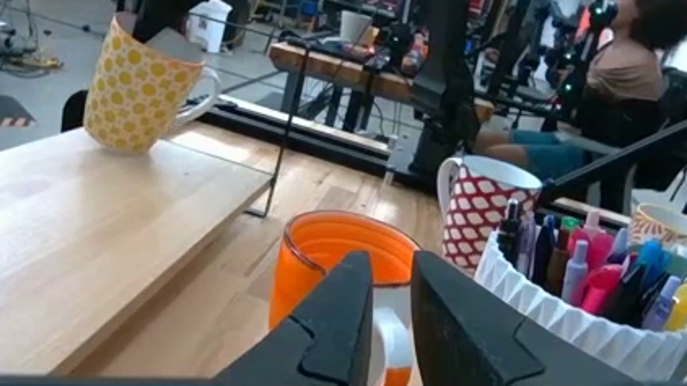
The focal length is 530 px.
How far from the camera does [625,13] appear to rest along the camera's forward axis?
1715 millimetres

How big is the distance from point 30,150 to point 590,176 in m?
0.662

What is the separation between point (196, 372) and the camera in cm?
33.2

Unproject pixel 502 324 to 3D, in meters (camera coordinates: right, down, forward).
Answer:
(0.022, 0.018, 0.072)

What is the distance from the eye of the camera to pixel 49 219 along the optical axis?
364 millimetres

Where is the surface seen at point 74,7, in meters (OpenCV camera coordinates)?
(-2.427, -1.673, 4.712)

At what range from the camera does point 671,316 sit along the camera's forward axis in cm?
26.5

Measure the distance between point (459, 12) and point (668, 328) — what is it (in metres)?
0.477

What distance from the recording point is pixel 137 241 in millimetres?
368

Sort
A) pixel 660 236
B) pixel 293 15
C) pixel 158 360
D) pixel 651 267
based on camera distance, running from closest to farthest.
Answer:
pixel 651 267, pixel 158 360, pixel 660 236, pixel 293 15

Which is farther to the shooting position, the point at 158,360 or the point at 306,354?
the point at 158,360

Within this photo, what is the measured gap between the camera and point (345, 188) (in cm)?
69.0

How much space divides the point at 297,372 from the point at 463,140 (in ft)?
2.270

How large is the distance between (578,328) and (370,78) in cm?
157.2

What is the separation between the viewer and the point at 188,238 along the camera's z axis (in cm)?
39.0

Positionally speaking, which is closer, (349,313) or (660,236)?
(349,313)

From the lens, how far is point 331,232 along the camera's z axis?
33.9cm

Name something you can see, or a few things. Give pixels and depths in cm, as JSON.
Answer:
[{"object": "table", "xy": [175, 193], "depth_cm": 45.3}]
